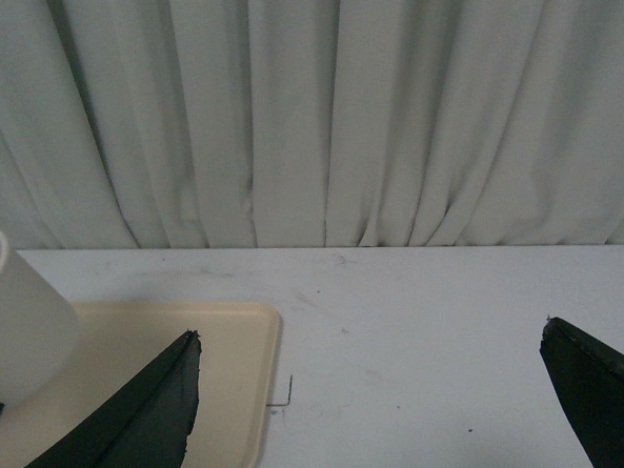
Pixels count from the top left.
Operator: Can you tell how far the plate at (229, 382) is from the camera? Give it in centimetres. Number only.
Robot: 41.4
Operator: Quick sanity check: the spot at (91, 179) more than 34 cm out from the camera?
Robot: yep
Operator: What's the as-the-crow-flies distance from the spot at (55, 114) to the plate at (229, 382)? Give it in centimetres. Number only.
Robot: 38.0
